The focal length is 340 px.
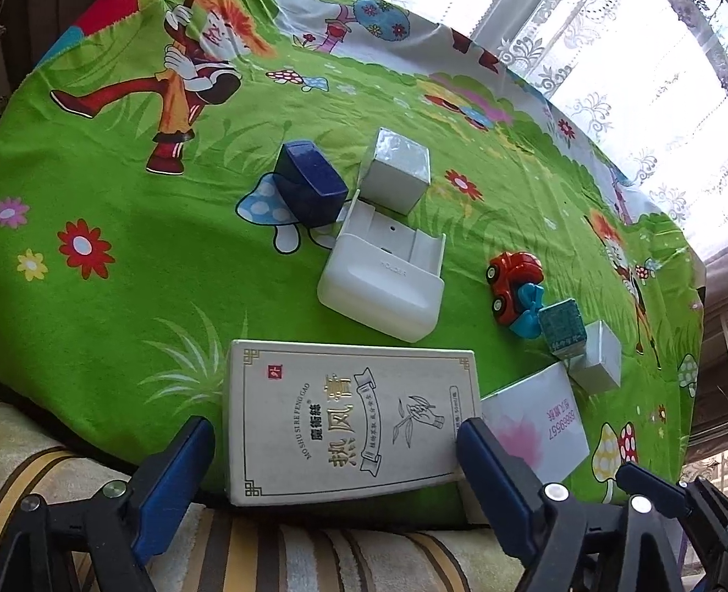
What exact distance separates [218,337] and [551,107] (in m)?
0.681

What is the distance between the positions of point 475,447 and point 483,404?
5.6 cm

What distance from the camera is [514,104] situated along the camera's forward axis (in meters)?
0.473

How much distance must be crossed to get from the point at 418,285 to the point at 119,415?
0.155m

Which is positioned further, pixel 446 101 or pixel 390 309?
pixel 446 101

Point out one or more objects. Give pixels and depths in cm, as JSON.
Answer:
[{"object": "green cartoon cloth", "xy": [120, 254], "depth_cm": 14.1}]

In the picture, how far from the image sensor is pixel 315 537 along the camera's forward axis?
110 millimetres

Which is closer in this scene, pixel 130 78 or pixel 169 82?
pixel 130 78

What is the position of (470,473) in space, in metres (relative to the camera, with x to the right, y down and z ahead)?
(0.036, 0.056, 0.094)

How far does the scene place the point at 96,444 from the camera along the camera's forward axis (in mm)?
101

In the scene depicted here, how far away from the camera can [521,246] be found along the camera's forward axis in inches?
11.16

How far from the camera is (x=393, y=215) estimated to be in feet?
0.745

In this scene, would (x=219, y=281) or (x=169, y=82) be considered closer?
(x=219, y=281)

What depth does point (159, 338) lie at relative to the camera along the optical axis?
5.27 inches

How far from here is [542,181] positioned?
15.31 inches

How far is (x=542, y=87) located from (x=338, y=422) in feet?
2.297

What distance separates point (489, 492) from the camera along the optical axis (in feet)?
0.264

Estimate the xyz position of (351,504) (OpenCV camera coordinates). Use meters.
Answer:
(-0.004, 0.095, 0.135)
